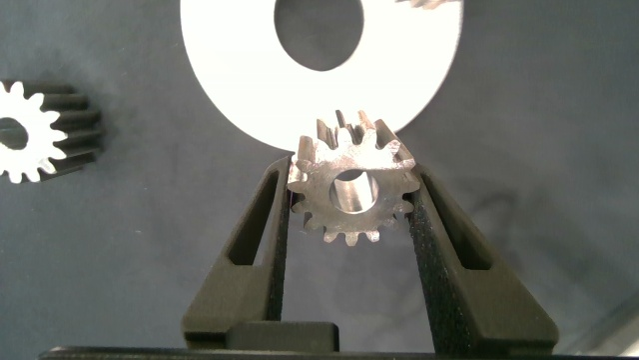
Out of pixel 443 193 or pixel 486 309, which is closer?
pixel 486 309

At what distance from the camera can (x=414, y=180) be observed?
10.1 centimetres

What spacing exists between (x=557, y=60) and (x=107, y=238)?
0.926 ft

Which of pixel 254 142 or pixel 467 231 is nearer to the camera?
pixel 467 231

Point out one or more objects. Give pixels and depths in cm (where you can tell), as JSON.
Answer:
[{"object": "larger gear", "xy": [29, 130], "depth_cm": 15.4}, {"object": "smaller gear", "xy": [348, 190]}, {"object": "flat white disc", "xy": [240, 90], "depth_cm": 17.2}]

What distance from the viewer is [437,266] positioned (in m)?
0.084

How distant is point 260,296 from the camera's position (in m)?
0.069

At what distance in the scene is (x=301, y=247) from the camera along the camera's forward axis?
20.3 cm

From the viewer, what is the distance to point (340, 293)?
21.1 cm

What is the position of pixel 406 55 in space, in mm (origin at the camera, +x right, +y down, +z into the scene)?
(45, -64, 168)

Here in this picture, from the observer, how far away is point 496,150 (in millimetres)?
188

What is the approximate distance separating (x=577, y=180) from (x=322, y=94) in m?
0.161

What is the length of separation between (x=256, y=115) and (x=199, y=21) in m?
0.054

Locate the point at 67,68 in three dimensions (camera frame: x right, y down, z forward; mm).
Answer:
(-138, -61, 175)

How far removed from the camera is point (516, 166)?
190mm

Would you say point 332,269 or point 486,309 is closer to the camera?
point 486,309

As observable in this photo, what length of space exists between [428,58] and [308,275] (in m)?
0.146

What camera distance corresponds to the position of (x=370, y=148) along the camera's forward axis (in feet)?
0.318
